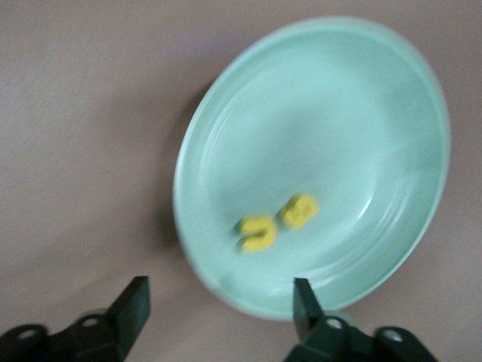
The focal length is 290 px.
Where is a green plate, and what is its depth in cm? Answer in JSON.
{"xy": [361, 113], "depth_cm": 20.8}
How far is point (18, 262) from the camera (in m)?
0.176
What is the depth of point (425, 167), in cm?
22.2
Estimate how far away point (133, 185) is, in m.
0.183
